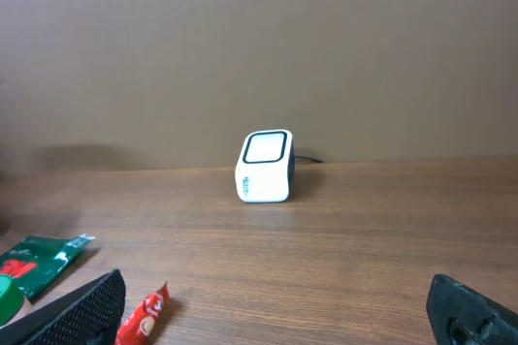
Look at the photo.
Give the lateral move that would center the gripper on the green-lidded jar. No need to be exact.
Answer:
Left by 25 centimetres.
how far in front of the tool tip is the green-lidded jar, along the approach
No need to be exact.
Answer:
13 centimetres.
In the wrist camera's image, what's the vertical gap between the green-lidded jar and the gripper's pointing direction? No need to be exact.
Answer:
Down by 15 centimetres.
